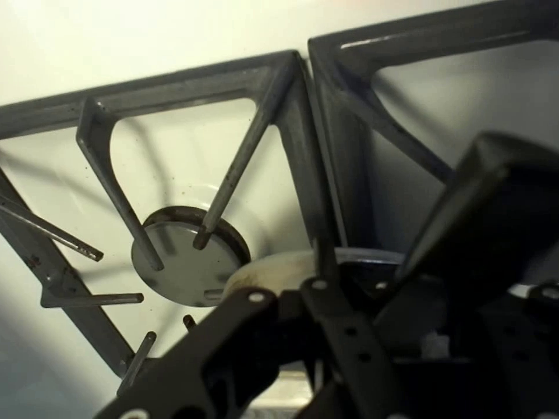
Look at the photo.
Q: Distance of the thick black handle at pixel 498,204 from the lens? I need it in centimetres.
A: About 9.0 cm
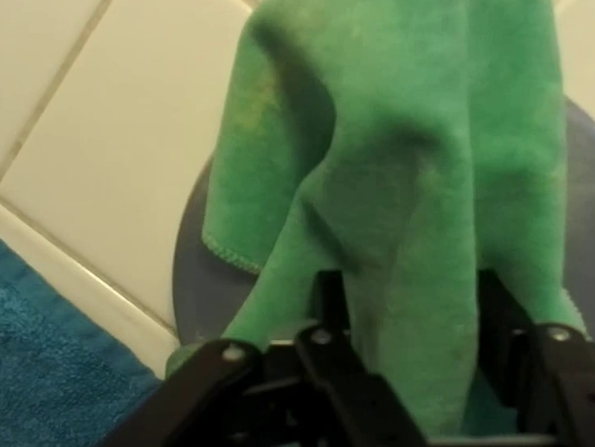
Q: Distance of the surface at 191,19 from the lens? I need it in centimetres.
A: About 19.8 cm
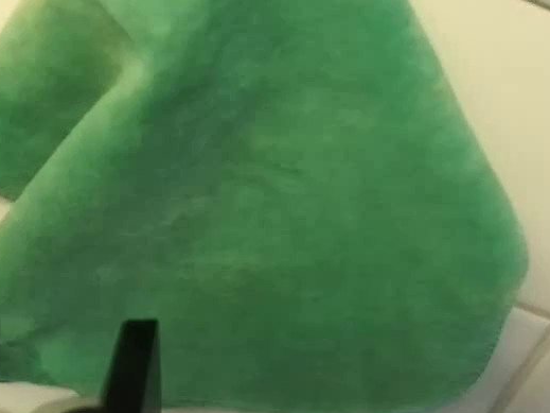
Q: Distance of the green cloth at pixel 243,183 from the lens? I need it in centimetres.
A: About 22.0 cm
